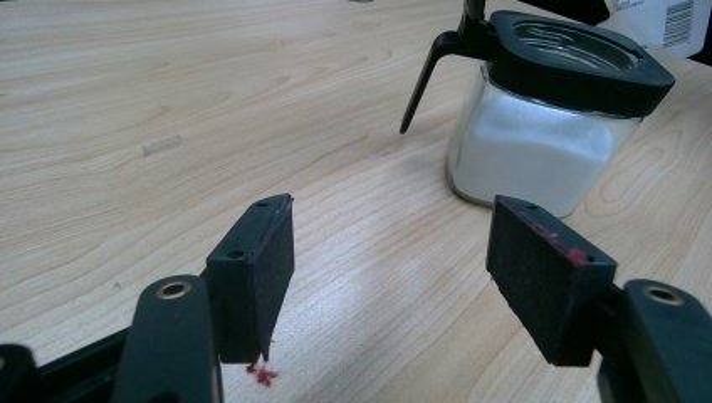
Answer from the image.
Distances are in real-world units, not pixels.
The distance from the spot at pixel [180, 94] to the spot at pixel [341, 36] is 18.1 centimeters.
In camera coordinates, the jar at [536, 143] has a depth of 17.1 centimeters.
The image puts the spot at pixel [272, 128] at a depth of 23.3 centimeters.
From the look of it, the spot at pixel [341, 36] is 36.3 centimeters from the camera.
Seen from the camera, of the spot at pixel [83, 293] and the spot at pixel [650, 131] the further one is the spot at pixel [650, 131].
